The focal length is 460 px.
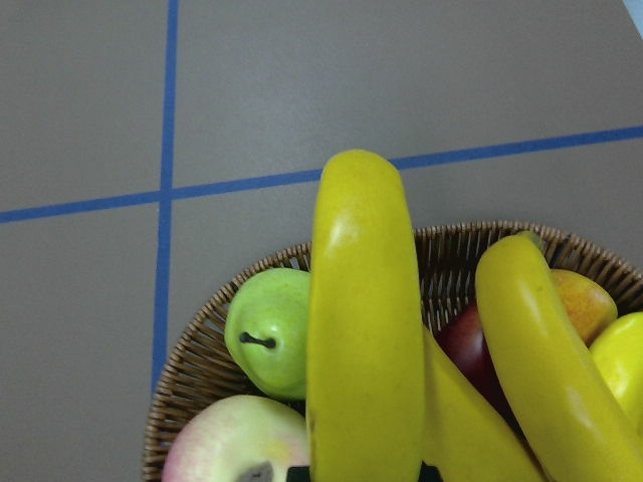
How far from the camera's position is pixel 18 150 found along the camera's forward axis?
394 millimetres

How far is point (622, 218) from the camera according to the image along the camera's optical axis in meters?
0.323

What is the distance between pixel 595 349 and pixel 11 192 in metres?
0.426

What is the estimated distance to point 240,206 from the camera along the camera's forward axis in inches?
13.90

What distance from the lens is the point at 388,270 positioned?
128mm

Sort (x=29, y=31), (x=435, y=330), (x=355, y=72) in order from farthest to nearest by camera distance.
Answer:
(x=29, y=31) → (x=355, y=72) → (x=435, y=330)

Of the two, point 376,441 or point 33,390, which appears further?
point 33,390

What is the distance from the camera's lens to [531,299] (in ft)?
0.652

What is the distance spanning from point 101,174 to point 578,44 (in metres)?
0.408

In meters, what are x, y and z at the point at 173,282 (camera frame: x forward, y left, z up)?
(0.333, 0.107, -0.031)

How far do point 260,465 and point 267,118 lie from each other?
0.268 m

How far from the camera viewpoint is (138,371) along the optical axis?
1.017 ft

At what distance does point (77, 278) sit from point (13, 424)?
103 mm

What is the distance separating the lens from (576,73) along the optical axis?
375 millimetres

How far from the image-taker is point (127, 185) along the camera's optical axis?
1.213ft

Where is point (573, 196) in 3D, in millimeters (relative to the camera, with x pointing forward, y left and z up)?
(333, -181, 31)

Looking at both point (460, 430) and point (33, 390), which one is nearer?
point (460, 430)

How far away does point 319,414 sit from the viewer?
0.411ft

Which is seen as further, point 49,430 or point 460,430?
point 49,430

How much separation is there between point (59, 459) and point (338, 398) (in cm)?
25.9

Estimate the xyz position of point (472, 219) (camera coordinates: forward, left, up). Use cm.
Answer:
(33.2, -10.8, 1.4)

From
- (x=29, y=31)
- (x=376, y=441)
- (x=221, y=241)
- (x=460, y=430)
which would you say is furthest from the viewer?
(x=29, y=31)

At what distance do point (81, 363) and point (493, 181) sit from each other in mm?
319
